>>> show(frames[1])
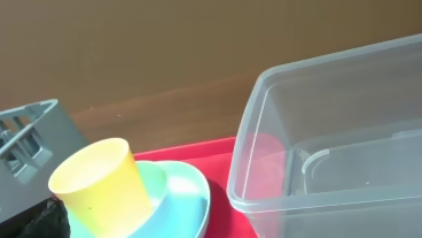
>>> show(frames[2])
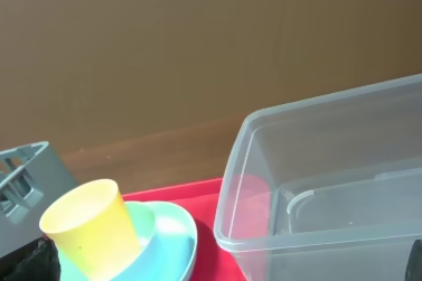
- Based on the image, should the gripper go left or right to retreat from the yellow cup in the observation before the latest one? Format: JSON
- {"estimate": "right"}
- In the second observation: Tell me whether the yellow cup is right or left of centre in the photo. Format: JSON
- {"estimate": "left"}
